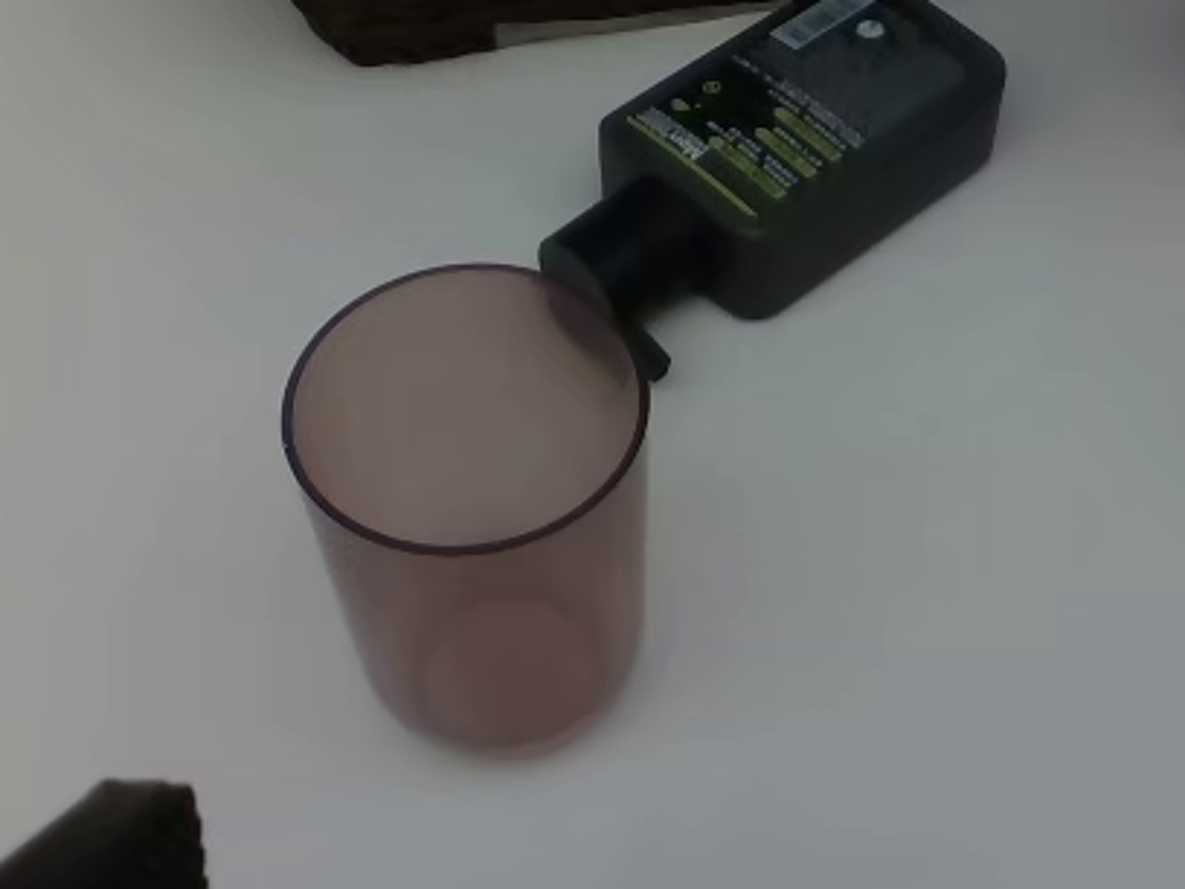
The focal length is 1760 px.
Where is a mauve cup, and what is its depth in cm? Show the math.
Position in the image: (469, 405)
Endpoints: (457, 744), (470, 268)
Span in pixels = sqrt((470 - 457)^2 + (744 - 268)^2) = 476 px
Physical span: about 10.5 cm
Depth = focal length * physical span / span in pixels = 1760 * 10.5 / 476 = 38.8 cm
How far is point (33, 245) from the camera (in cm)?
48.8
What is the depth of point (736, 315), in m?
0.472
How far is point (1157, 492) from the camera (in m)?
0.440
